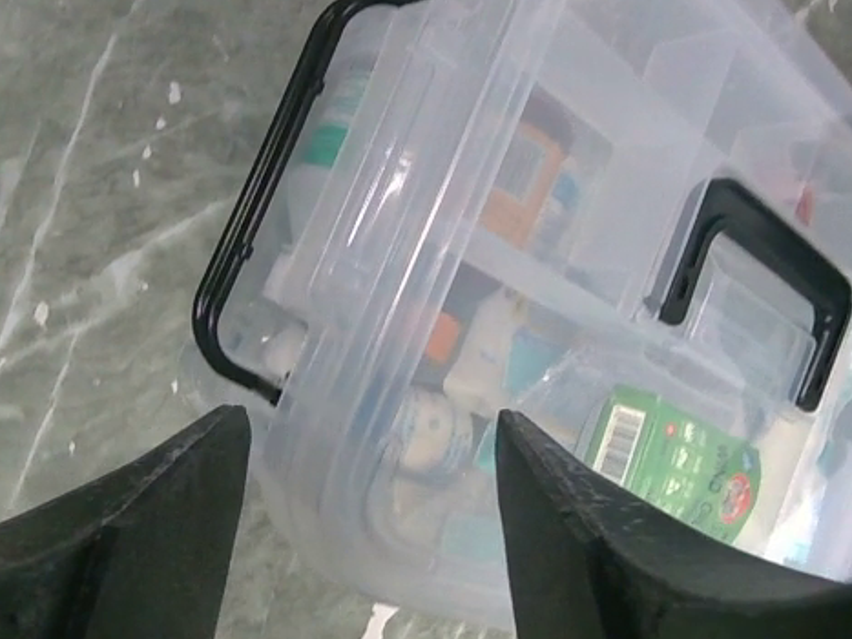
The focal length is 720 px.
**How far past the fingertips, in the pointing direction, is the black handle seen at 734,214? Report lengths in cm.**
approximately 5.8 cm

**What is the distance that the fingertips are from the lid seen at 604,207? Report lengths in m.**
approximately 0.066 m

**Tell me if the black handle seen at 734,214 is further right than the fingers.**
yes

